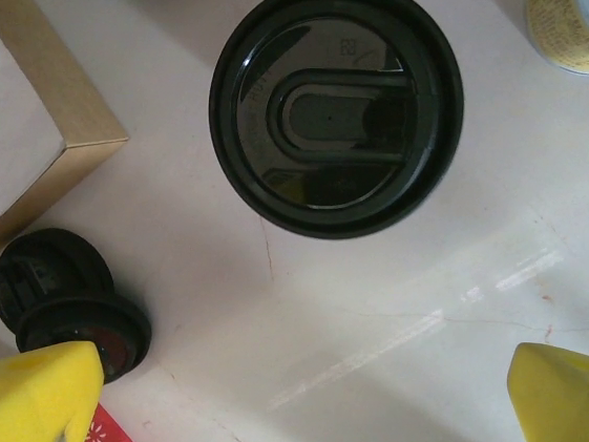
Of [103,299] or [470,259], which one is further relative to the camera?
[103,299]

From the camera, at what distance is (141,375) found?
0.333 metres

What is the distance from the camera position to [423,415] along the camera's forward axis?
28.7 cm

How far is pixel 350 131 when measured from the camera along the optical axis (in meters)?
0.130

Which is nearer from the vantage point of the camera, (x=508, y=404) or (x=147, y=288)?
(x=508, y=404)

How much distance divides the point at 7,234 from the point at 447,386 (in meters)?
0.330

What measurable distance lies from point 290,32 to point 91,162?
0.649ft

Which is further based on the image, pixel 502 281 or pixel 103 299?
pixel 103 299

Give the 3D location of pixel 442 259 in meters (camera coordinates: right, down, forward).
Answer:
(0.093, 0.024, 0.257)

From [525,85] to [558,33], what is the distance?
0.039m

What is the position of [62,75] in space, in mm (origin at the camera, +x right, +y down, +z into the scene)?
(-142, -90, 252)

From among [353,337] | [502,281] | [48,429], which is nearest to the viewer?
[48,429]

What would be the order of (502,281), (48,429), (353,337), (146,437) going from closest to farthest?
(48,429)
(502,281)
(353,337)
(146,437)

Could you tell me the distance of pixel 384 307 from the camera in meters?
0.273

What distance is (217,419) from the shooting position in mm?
328

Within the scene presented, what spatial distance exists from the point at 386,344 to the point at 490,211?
11.1cm

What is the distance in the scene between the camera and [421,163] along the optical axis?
5.01 inches

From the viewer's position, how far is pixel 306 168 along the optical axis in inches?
5.43

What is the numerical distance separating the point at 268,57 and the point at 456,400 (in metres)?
0.257

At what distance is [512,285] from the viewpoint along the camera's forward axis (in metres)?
0.251

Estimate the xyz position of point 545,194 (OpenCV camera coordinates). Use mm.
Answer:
(144, -15, 234)

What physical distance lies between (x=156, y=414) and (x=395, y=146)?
1.037 ft

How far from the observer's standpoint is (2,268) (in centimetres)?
29.2
